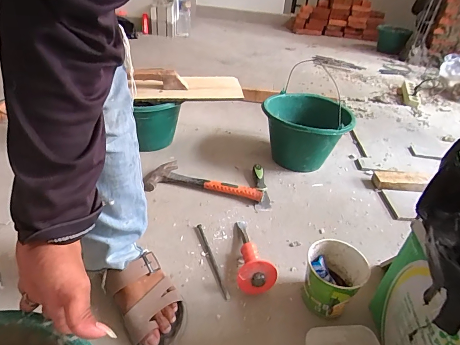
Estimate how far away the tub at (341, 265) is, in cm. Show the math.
Edges: (333, 238), (333, 318)
Actual span ≈ 15.1 cm
Span in the image = 318 − 238 = 80 px
Focal length ≈ 310 px
Depth = focal length × actual span ÷ span in the image = 310 × 15.1 ÷ 80 = 58.5 cm
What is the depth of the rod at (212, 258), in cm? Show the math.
Edges: (197, 224), (227, 300)
Actual span ≈ 17.6 cm
Span in the image = √((227 − 197)² + (300 − 224)²) = 82 px
Depth = focal length × actual span ÷ span in the image = 310 × 17.6 ÷ 82 = 66.5 cm
